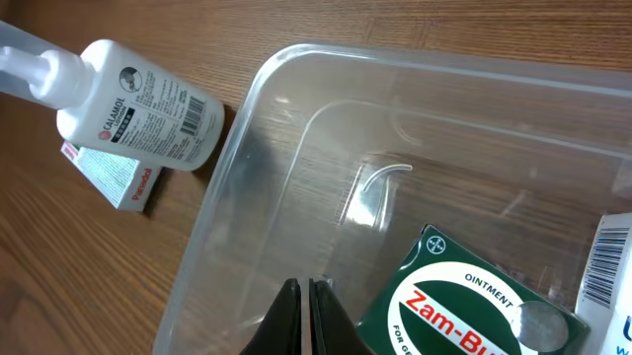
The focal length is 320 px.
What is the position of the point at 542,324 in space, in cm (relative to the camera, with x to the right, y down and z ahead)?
(8.6, 5.6, 11.8)

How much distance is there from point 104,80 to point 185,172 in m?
0.107

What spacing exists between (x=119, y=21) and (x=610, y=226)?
44.3cm

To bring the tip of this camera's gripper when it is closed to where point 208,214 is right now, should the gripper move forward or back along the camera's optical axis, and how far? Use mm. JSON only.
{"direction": "forward", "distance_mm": 18}

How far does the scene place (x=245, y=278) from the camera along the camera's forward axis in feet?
0.724

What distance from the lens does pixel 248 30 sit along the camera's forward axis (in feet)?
0.853

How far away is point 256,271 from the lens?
218 millimetres

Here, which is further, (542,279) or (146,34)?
(146,34)

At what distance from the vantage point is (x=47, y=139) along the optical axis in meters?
0.376

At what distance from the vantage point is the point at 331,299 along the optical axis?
0.077 m

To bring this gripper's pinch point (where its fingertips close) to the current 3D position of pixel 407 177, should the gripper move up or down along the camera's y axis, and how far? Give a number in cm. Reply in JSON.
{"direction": "up", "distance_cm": 3.4}

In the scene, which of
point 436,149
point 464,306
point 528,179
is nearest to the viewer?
point 464,306

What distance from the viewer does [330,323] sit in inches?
2.56

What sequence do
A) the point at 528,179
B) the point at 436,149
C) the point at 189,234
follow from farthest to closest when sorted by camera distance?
the point at 189,234
the point at 436,149
the point at 528,179

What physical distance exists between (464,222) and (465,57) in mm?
93

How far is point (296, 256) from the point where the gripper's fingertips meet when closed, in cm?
11.3

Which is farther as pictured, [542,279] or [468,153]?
[468,153]

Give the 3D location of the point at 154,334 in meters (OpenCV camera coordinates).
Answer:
(-0.123, 0.123, 0.246)

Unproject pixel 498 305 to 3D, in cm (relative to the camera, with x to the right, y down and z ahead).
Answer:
(7.2, 5.1, 12.4)

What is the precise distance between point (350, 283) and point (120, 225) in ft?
0.719

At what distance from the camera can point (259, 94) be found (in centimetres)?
11.1

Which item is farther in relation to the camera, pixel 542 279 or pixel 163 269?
pixel 163 269

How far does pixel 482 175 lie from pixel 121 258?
0.289 m

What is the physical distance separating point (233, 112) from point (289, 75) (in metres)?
0.149

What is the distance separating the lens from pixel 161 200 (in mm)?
269

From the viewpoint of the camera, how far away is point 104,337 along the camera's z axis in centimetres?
27.1

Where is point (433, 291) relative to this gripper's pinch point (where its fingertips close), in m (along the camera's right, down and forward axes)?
(0.051, 0.014, 0.039)
